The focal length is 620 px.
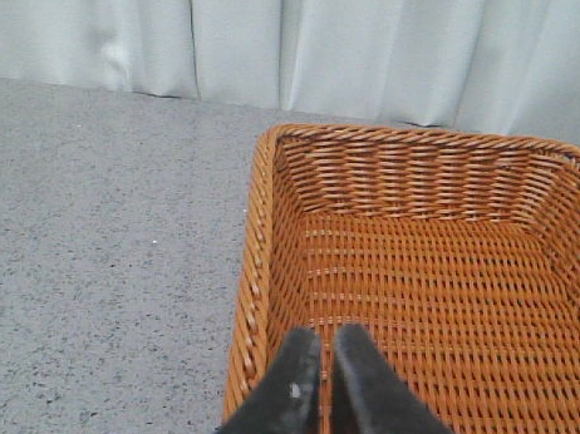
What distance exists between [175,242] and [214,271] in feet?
0.133

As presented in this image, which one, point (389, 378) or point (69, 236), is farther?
point (69, 236)

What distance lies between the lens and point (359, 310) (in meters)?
0.356

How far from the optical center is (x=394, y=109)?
61.5 cm

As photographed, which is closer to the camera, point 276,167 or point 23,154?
point 276,167

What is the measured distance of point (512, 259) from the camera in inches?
16.06

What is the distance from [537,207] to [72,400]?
12.93 inches

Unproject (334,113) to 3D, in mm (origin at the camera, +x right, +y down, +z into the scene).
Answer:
(45, -104, 621)

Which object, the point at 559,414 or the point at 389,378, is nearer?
the point at 389,378

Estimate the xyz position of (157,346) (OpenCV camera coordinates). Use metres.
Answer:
(-0.071, 0.070, 0.336)

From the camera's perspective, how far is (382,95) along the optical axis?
1.988 feet

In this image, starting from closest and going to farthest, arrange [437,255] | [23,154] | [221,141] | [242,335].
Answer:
[242,335] < [437,255] < [23,154] < [221,141]

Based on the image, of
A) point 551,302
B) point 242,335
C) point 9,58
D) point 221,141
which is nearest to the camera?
point 242,335

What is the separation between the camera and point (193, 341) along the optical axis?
34.1 cm

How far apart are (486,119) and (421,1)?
0.145 metres

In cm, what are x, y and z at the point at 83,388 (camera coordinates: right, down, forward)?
(-10.0, 8.4, 30.9)

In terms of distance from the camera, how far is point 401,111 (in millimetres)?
614

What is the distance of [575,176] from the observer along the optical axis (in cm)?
42.2

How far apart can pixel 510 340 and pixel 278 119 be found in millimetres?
331

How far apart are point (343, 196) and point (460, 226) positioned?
8.7cm

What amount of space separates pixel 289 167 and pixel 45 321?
0.178m

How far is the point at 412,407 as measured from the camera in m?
0.080

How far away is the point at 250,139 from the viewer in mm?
555
